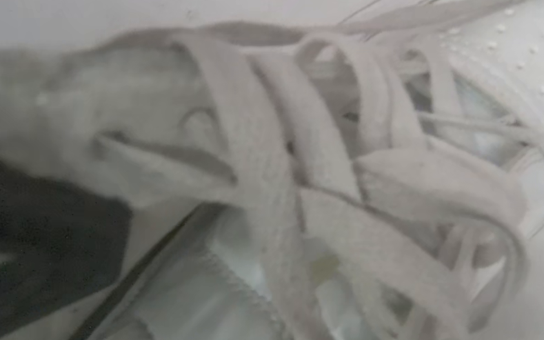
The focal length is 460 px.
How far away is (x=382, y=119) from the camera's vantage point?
9.5 centimetres

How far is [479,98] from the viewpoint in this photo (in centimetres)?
12.9

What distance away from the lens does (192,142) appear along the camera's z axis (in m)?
0.077

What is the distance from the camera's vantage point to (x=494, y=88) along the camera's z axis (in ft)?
0.429

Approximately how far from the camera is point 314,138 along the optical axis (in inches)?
3.09

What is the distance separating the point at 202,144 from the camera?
0.251ft

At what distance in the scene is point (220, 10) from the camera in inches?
9.67

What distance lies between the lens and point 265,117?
0.242 ft

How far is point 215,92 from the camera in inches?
2.85

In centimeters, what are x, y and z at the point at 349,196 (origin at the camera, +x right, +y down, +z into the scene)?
(1.4, 0.5, 7.7)
